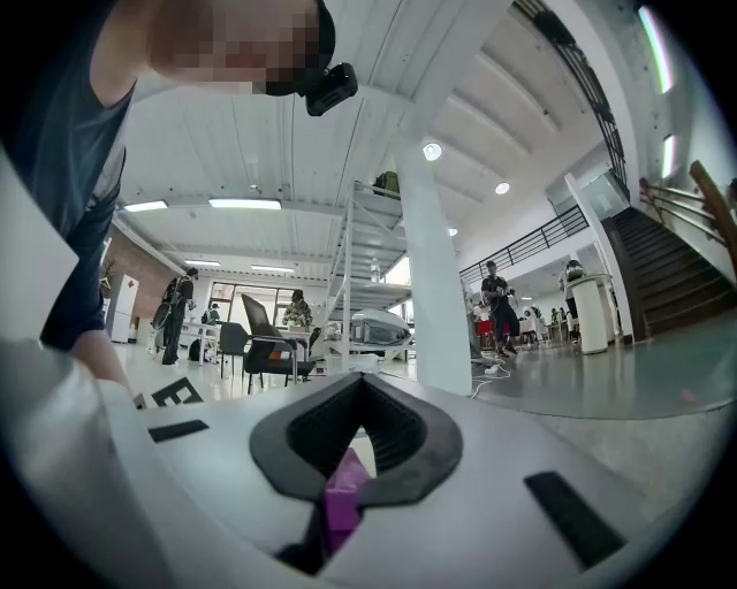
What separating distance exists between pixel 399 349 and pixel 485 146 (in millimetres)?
6443

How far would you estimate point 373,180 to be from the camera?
2314mm

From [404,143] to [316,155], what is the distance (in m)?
1.181

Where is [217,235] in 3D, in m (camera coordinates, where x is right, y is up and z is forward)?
(-3.547, 1.287, 3.248)

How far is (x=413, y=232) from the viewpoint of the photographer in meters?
1.162

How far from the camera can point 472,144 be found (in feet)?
12.605

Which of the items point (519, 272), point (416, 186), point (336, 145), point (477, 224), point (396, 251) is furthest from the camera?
point (477, 224)

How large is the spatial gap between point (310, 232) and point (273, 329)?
98.02 inches

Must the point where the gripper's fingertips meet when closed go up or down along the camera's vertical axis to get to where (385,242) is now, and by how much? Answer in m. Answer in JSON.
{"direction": "up", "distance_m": 0.458}

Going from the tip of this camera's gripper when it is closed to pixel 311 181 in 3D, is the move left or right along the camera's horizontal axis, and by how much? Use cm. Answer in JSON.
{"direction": "left", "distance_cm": 83.2}

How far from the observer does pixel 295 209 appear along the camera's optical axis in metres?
2.595

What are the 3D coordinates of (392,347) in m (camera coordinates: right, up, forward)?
(0.150, -0.364, 1.057)

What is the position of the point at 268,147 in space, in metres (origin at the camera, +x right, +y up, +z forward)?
(-1.259, 1.808, 1.671)

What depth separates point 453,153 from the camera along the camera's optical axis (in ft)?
13.637

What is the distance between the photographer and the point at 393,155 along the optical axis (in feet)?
5.365

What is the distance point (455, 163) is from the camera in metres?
4.496

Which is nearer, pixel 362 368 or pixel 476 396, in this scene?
pixel 476 396

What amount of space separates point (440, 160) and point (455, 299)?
18.261 feet

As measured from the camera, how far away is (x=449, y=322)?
36.39 inches

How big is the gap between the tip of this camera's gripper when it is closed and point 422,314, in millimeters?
950

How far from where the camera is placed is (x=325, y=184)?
2358 millimetres

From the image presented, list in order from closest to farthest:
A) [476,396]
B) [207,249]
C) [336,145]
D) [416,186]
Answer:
1. [476,396]
2. [416,186]
3. [336,145]
4. [207,249]

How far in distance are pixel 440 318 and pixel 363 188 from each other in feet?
4.087

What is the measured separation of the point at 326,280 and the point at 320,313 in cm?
104.2

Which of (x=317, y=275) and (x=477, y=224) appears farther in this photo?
(x=477, y=224)

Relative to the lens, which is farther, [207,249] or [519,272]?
[519,272]

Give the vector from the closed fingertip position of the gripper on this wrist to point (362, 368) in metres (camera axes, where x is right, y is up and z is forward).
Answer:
(-0.053, -0.737, 1.552)
